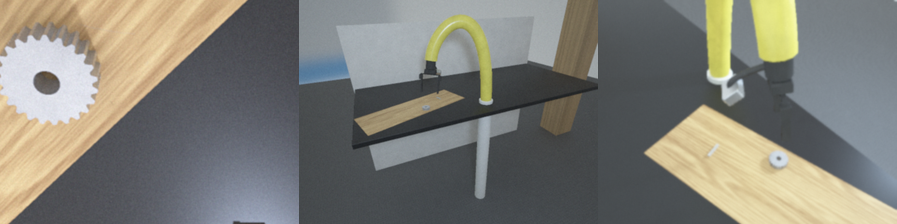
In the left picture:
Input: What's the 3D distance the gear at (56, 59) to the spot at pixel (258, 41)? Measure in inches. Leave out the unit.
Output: 3.8
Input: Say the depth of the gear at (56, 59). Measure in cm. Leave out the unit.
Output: 20.4
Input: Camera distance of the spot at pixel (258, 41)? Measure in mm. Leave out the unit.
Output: 215
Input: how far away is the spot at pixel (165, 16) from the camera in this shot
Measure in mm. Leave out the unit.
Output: 208
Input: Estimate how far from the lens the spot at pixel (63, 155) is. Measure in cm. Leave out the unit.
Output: 25.8
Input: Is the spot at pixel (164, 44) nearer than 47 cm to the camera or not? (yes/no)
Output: yes
